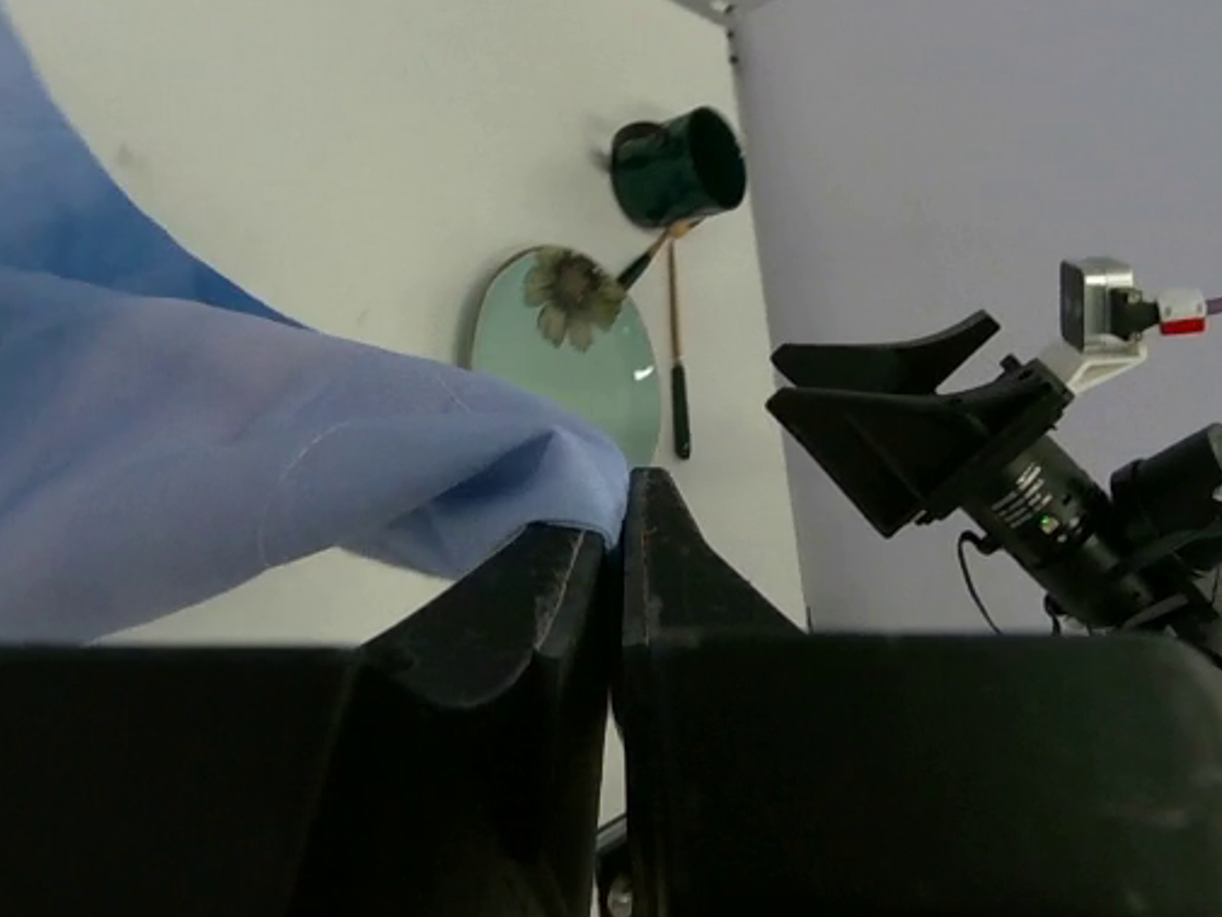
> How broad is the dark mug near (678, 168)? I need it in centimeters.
roughly 11.5 centimeters
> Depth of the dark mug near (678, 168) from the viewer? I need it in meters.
Depth: 0.755 meters.
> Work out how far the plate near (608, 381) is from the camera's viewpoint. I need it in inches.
About 29.3 inches.
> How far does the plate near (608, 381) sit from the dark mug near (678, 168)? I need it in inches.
They're about 7.0 inches apart.
